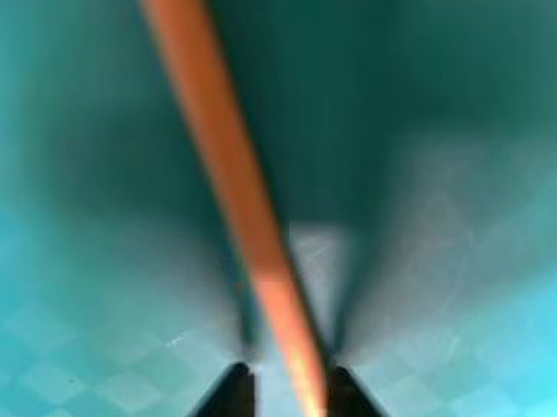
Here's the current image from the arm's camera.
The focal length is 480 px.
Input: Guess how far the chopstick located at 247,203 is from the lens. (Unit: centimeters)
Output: It's 8.3 cm away.
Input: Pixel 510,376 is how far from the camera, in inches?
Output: About 3.9 in.
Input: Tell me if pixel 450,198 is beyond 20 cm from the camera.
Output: No.
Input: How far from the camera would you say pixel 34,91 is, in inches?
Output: 3.0 in, roughly.
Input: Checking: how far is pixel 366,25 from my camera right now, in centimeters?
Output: It's about 6.8 cm away.
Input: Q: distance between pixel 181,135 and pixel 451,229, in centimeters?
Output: Somewhere around 4.9 cm.
